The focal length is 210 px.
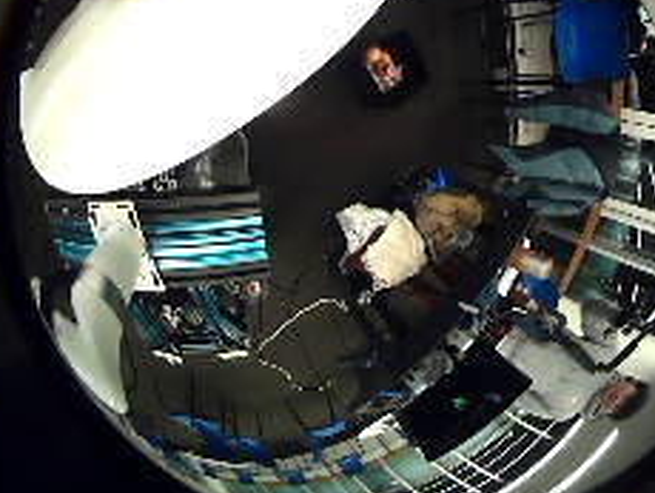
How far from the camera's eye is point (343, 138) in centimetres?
98.3

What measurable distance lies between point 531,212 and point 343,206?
0.94 metres

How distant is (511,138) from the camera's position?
1.34 m

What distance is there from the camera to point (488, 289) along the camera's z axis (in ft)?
2.20

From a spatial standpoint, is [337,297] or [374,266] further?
[337,297]

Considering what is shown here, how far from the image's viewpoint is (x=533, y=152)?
647mm

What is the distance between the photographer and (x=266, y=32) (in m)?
0.18

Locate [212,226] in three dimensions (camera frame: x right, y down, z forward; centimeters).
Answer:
(-20.6, -2.0, 38.0)

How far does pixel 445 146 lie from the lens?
1.21m

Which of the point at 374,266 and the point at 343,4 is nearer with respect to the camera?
the point at 343,4

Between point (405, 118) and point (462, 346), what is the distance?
3.793 feet

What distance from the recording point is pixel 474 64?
34.89 inches

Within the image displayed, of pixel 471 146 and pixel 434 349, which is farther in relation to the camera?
pixel 471 146

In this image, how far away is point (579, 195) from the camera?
0.58 meters

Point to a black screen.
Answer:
(468, 394)

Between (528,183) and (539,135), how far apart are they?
40.52 inches

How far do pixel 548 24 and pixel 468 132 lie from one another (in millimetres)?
1666

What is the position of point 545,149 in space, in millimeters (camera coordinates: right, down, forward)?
(1075, -382, 613)

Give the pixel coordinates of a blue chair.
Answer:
(593, 35)
